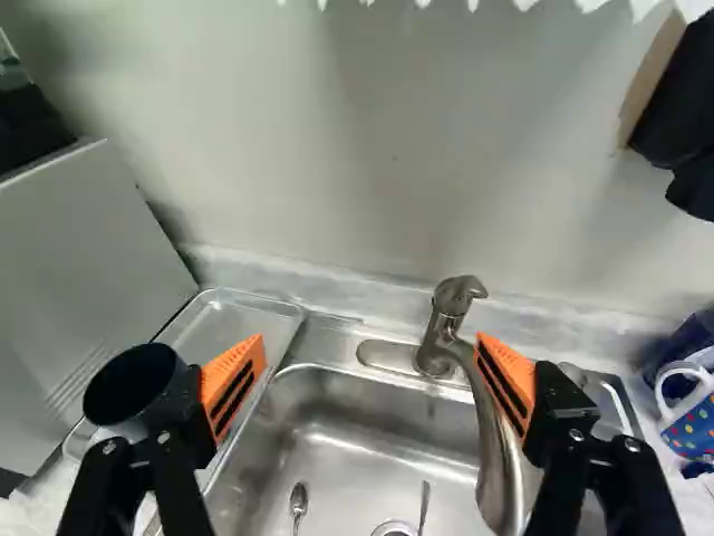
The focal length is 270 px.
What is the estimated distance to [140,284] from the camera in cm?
41.7

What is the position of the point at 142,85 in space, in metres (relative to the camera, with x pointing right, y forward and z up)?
(-0.313, 0.359, 0.269)

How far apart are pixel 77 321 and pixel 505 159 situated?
0.574 metres

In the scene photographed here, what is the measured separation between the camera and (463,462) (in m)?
0.516

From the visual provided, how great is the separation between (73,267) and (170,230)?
247 millimetres

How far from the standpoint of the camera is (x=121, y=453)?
99mm

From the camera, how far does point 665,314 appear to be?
409 mm

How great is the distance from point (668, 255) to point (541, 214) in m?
0.179

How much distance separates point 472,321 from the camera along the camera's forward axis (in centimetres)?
47.9

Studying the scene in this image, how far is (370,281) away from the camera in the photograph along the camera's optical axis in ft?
1.586

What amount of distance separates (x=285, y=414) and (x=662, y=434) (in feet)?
1.970

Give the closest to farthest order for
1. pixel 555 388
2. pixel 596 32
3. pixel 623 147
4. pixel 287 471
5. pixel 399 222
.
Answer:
pixel 555 388
pixel 596 32
pixel 623 147
pixel 399 222
pixel 287 471

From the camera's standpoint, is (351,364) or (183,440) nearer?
(183,440)

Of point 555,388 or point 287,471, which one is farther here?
point 287,471

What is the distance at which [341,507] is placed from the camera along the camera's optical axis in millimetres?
479

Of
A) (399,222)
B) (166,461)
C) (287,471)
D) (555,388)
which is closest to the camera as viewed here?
(166,461)

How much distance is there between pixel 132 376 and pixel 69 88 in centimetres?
45.0

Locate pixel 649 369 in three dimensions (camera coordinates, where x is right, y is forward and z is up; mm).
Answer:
(434, 402, -138)

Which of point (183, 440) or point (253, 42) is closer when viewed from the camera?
point (183, 440)

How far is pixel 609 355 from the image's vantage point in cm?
45.0

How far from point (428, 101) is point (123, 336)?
536 millimetres

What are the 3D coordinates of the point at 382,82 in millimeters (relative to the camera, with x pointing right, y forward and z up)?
(16, 296, 220)

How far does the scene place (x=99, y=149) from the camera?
13.40 inches
